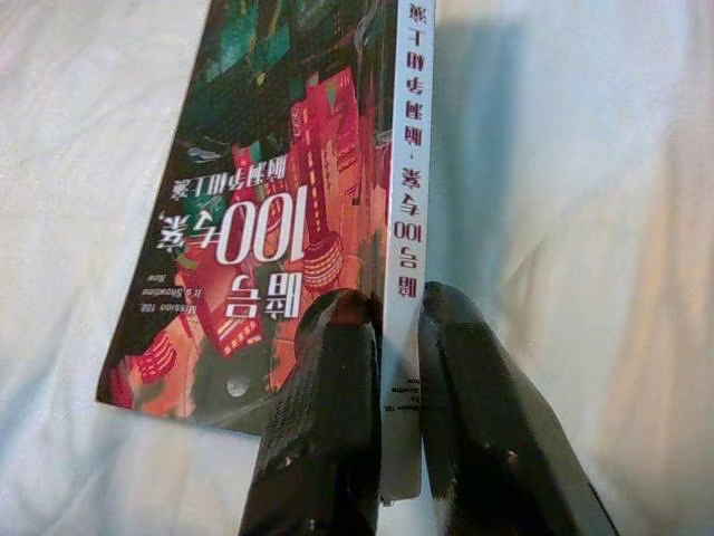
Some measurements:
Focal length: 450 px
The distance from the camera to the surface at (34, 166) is 299 mm.
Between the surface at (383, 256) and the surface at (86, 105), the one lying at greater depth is the surface at (86, 105).
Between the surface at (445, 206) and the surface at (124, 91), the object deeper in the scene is the surface at (124, 91).
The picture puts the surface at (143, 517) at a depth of 158 mm.
